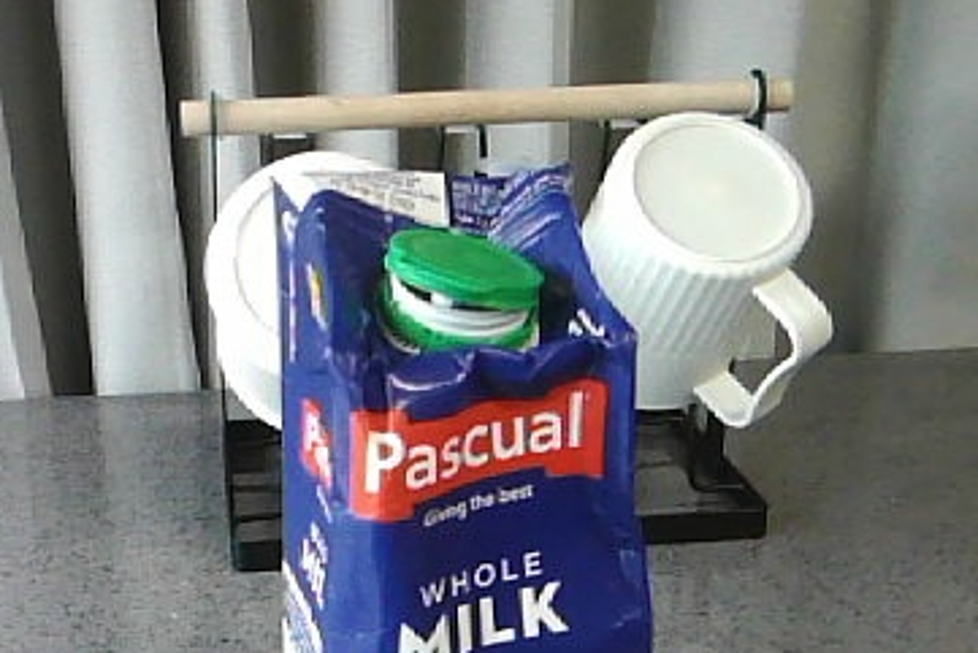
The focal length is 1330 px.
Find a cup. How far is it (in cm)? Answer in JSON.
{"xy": [700, 218], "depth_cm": 48.2}
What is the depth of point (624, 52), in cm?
69.4
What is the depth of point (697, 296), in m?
0.481
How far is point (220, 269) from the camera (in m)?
0.472
